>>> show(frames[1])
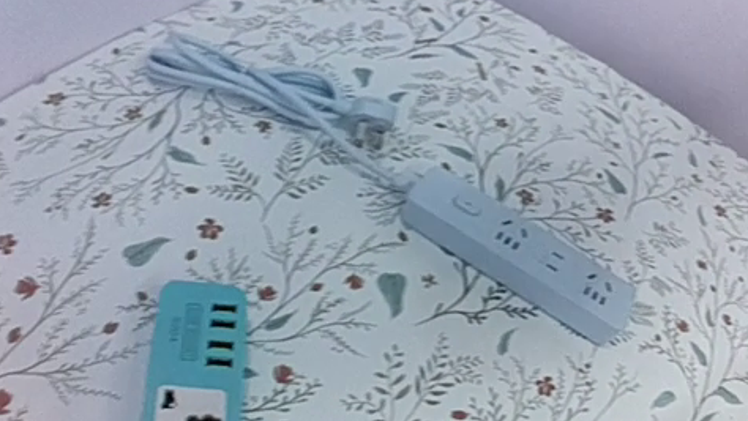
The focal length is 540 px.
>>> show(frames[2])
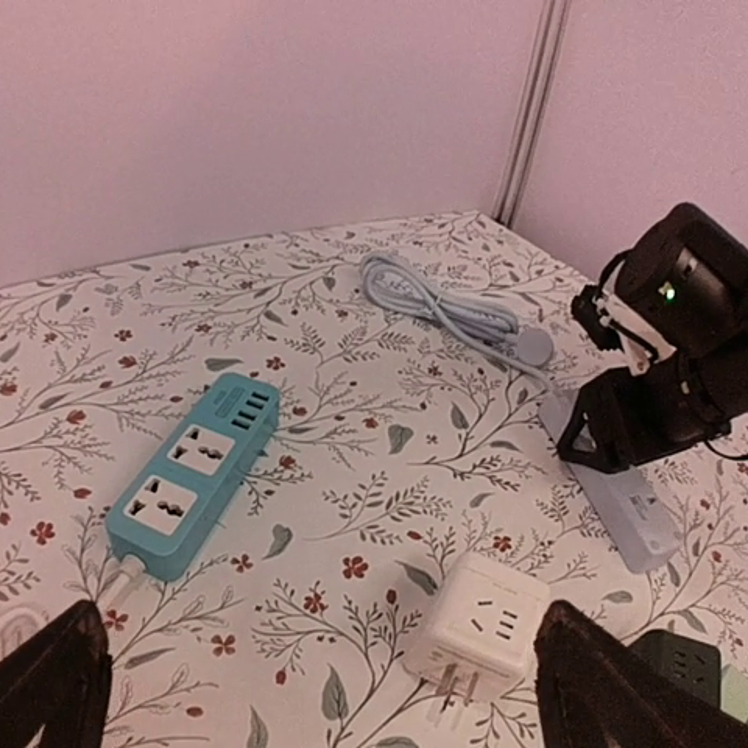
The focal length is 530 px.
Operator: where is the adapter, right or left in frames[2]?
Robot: left
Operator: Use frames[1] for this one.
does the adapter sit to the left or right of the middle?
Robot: right
